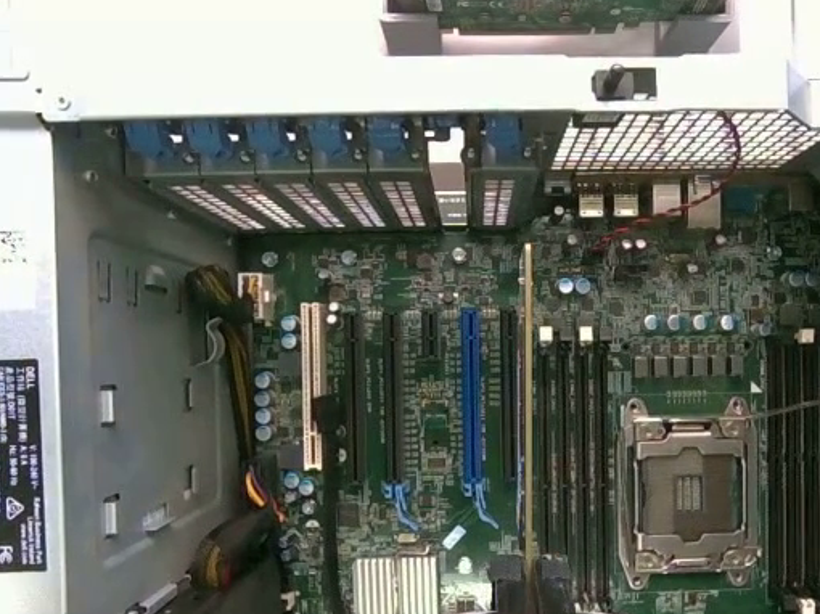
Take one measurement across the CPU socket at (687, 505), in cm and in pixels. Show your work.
Real size ≈ 8.2 cm
Endpoints: (685, 418), (690, 571)
Size in the image = √((690 - 685)² + (571 - 418)²) = 153 px
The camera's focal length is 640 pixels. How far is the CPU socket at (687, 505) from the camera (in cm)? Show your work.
Depth = focal length · real size / size in the image = 640 · 8.2 / 153 = 34.3 cm
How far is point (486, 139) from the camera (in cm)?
22.2
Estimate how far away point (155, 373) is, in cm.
25.0
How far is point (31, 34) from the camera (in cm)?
34.7
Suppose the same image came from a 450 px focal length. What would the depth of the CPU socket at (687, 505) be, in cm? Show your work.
Depth = focal length · real size / size in the image = 450 · 8.2 / 153 = 24.1 cm
